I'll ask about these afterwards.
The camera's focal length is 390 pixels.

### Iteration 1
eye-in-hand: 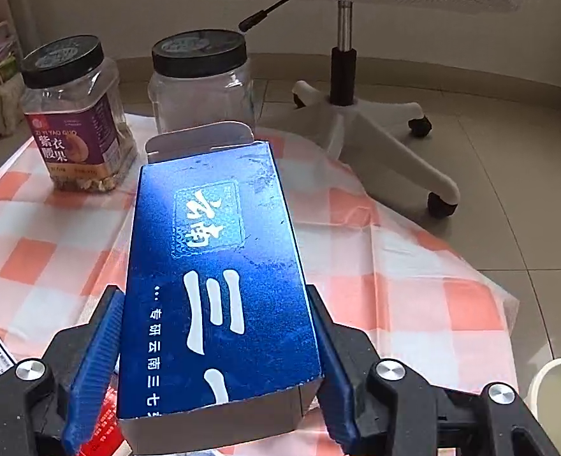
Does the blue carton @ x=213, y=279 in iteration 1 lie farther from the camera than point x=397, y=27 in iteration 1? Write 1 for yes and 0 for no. 0
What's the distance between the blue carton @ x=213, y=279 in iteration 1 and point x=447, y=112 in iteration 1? About 118.9cm.

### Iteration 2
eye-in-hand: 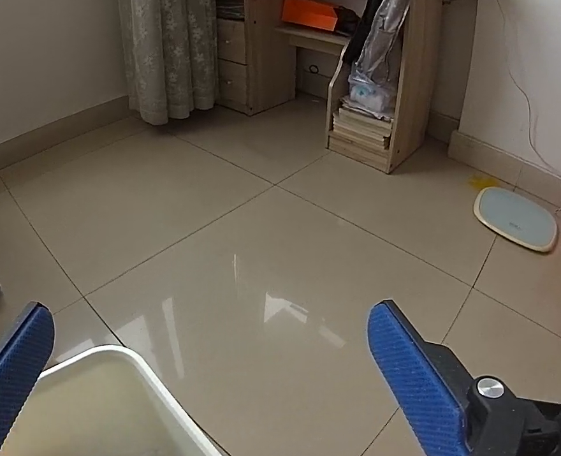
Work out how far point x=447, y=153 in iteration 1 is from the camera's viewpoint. About 95.2cm.
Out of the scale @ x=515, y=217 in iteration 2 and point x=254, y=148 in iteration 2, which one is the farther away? Point x=254, y=148 in iteration 2.
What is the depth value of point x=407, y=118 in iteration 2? About 111.7cm.
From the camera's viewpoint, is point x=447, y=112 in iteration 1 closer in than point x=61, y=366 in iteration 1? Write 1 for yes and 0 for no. 0
